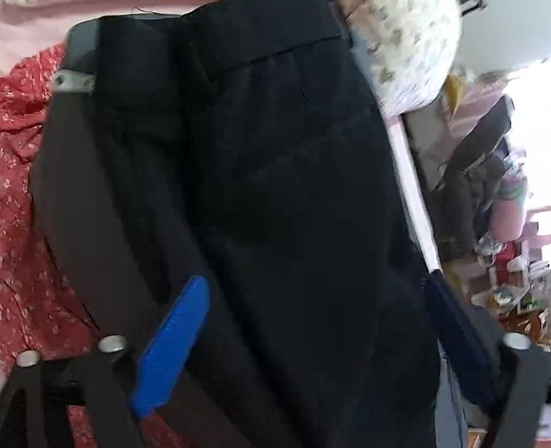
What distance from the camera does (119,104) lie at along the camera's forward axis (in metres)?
0.139

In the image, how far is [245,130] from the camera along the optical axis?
0.177 meters

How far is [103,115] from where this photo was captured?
0.138 metres

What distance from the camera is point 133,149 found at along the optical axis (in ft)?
0.486

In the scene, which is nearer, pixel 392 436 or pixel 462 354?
pixel 462 354

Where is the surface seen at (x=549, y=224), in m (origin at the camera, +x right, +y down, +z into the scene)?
(2.022, 0.058, 1.843)

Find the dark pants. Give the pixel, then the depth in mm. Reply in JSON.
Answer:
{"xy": [286, 183], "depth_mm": 204}

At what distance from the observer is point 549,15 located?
1266mm

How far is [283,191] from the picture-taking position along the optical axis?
0.202 metres

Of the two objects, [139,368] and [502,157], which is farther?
[502,157]

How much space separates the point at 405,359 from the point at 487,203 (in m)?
1.583

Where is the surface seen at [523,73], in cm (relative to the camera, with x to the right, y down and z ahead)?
(164.4, -98.7, 158.2)

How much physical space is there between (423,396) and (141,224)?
13.28 inches

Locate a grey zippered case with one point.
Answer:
[66, 183]

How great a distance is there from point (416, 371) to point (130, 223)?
0.306 meters

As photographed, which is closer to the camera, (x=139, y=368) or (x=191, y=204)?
(x=139, y=368)

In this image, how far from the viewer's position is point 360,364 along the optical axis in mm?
244

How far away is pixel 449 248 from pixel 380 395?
6.908 ft

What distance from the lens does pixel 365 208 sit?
248 mm
